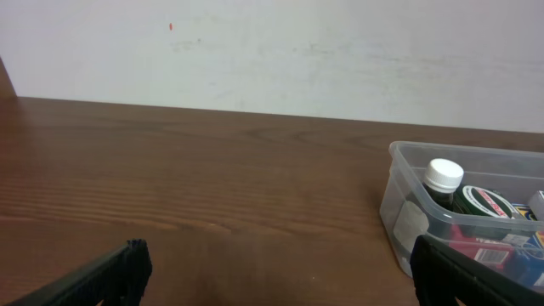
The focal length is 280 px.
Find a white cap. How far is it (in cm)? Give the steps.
Position in the image: (444, 172)
Endpoints: (427, 170), (460, 181)
Size in pixels = sqrt((460 - 427)^2 + (181 - 170)^2) = 35 px
Physical size: about 3.1 cm
Distance from the camera = focal length * physical size / size in pixels = 280 * 3.1 / 35 = 24.8 cm
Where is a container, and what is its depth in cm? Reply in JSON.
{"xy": [503, 170], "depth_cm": 33.2}
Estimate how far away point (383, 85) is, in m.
0.57
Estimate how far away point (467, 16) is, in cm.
50.4
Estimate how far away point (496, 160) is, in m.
0.33
